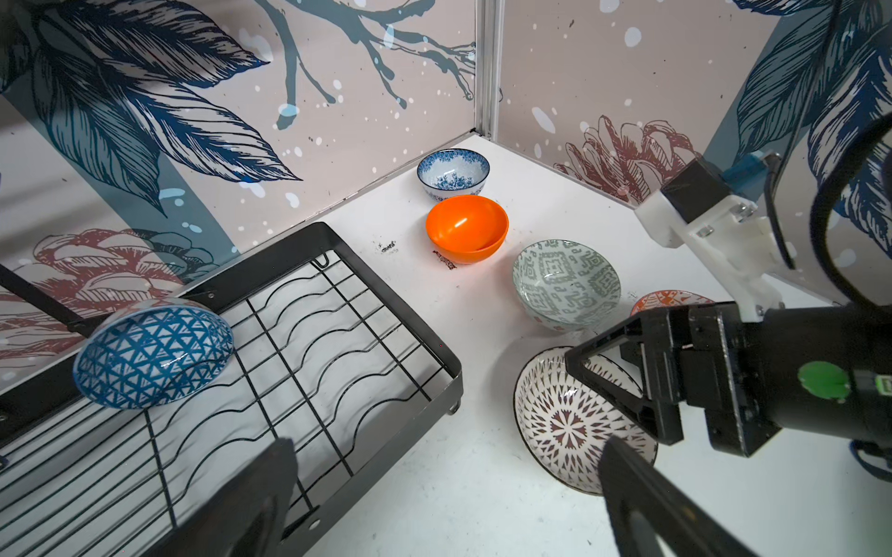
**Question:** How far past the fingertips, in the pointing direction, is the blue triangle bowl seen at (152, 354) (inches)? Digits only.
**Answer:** 6.9

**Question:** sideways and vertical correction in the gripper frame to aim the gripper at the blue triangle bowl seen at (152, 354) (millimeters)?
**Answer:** left by 283 / down by 116

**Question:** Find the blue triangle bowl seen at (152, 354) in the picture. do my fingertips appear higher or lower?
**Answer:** lower

